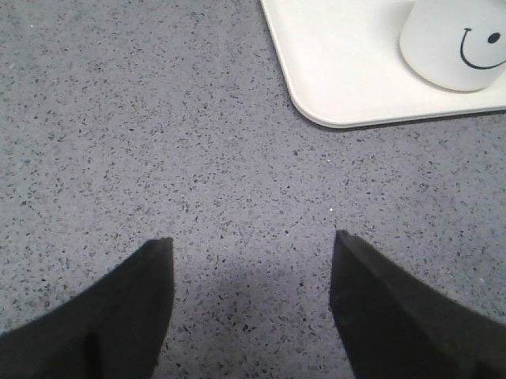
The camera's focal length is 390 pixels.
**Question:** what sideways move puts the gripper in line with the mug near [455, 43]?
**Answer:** From here, 14.9 centimeters right.

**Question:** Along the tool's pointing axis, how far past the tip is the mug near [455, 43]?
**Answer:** Estimated 20.1 centimeters.

